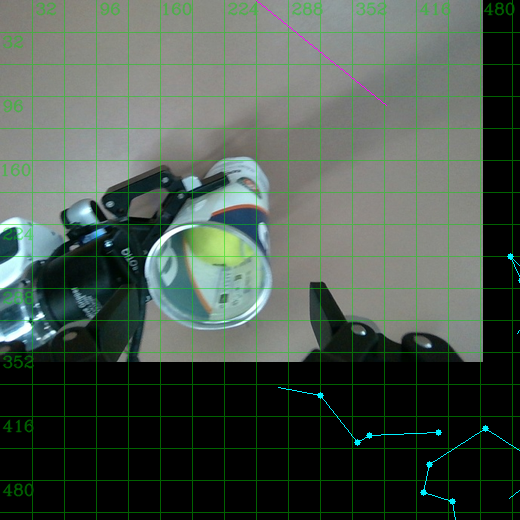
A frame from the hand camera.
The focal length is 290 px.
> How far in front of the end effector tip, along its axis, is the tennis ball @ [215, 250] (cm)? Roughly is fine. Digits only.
9
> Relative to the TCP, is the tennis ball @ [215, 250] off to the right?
no
